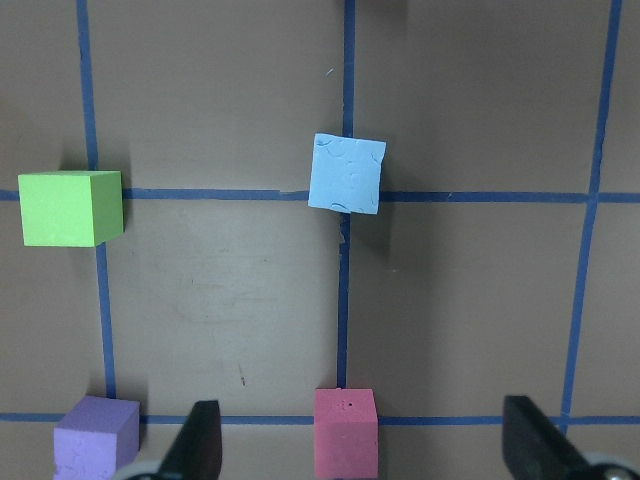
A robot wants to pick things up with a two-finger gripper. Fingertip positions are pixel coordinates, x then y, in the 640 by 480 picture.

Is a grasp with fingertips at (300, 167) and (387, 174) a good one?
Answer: Yes

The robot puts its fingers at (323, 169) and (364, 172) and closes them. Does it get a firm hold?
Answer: No

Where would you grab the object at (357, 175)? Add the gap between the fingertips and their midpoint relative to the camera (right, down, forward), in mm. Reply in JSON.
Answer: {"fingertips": [[299, 168], [388, 177]], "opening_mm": 79, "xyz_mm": [19, -62, 413]}

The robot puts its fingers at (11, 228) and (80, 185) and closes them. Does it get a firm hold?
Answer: No

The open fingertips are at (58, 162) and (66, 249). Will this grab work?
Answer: Yes

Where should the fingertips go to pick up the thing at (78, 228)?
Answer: [[40, 167], [105, 249]]

